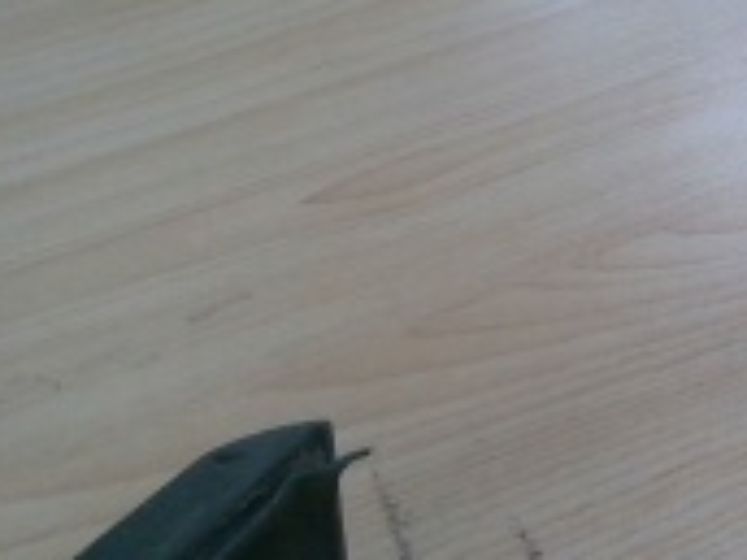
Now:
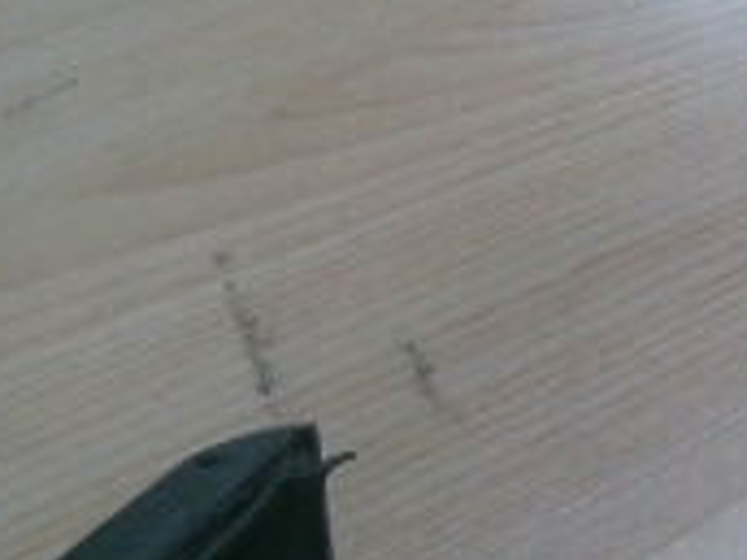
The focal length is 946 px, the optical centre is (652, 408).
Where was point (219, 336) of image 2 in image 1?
[367, 515]
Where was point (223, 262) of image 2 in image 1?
[370, 454]
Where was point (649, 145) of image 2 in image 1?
[715, 376]
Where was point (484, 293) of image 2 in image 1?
[583, 491]
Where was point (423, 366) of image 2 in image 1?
[534, 551]
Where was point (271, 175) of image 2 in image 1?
[409, 383]
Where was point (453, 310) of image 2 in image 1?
[558, 504]
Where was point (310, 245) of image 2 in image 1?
[441, 443]
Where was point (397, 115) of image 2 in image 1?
[511, 338]
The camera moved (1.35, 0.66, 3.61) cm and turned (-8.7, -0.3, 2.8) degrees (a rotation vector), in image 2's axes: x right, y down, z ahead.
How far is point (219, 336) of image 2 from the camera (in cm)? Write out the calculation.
In image 1: (367, 515)
Lens distortion: small
With the camera's turn undone = (367, 515) rotated by (8.7, 0.3, -2.8) degrees = (376, 384)
Parallax in x = 376 - 219 = 157 px
Pixels from centre = 376 - 652 = -276 px
Depth = (focal length · move right - pixels from centre · move ahead) / parallax = (946 · 1.35 - (-276) · 3.61) / 157 = (1277.1 - (-996.36)) / 157 = 2273.46 / 157 = 14.5 cm
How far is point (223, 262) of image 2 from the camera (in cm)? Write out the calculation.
In image 1: (370, 454)
Lens distortion: small
With the camera's turn undone = (370, 454) rotated by (8.7, 0.3, -2.8) degrees = (374, 324)
Parallax in x = 374 - 223 = 151 px
Pixels from centre = 374 - 652 = -278 px
Depth = (focal length · move right - pixels from centre · move ahead) / parallax = (946 · 1.35 - (-278) · 3.61) / 151 = (1277.1 - (-1003.58)) / 151 = 2280.68 / 151 = 15.1 cm
